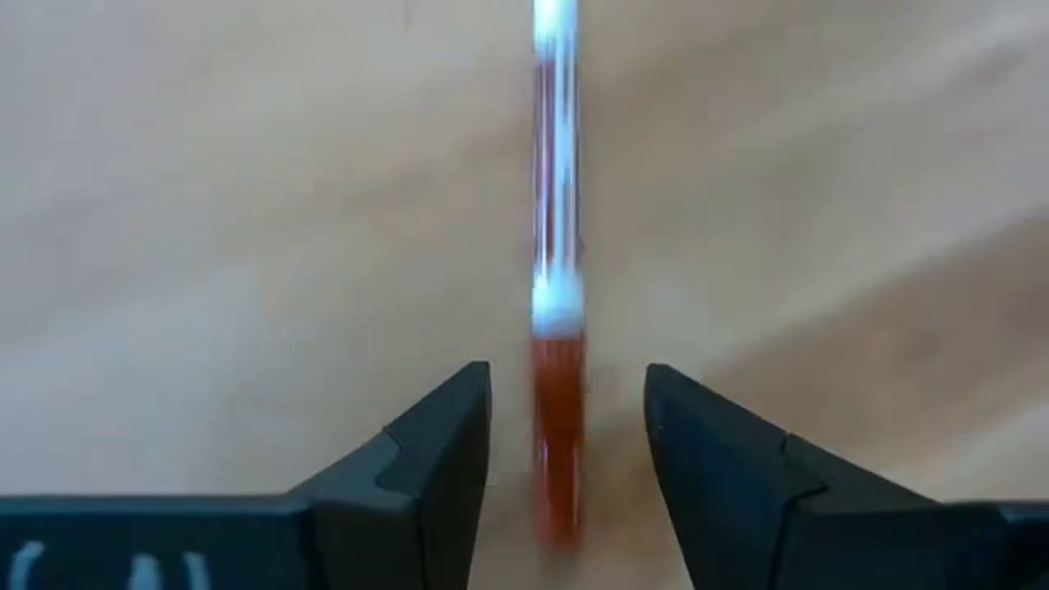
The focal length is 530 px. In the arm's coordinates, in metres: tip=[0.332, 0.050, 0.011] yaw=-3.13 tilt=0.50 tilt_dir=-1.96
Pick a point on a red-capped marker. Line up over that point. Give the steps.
Red-capped marker: at (558, 328)
Where the gripper would land: (569, 391)
Offset right in the image ~ -0.002 m
Offset up in the image ~ 0.014 m
Image right, in the arm's axes = (cos(yaw), sin(yaw)) = (cos(-3.13), sin(-3.13)) = (-1.000, -0.012)
Image up, in the arm's axes = (-sin(yaw), cos(yaw)) = (0.012, -1.000)
Move = offset right * image right + offset up * image up = -0.002 * (-1.000, -0.012) + 0.014 * (0.012, -1.000) = (0.002, -0.014) m
Target = tip + move = (0.332, 0.050) + (0.002, -0.014) = (0.334, 0.036) m
Length of the move = sqrt(0.002**2 + (-0.014)**2) = 0.014 m
Already lined up (within 0.02 m)? 0.014 < 0.02, so yes
